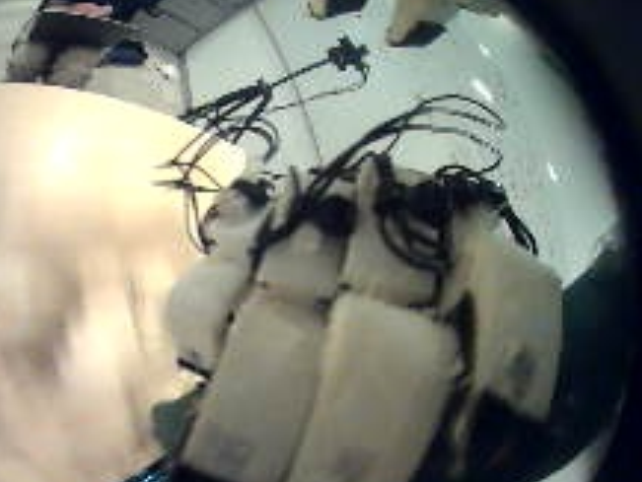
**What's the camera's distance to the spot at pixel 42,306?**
Maybe 124 millimeters.

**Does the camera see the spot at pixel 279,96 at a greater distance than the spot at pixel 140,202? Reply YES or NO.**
YES

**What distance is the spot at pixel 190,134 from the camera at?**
Estimated at 529 millimeters.

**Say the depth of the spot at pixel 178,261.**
It's 395 millimeters away.

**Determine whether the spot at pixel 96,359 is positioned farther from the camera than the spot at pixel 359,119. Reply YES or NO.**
NO

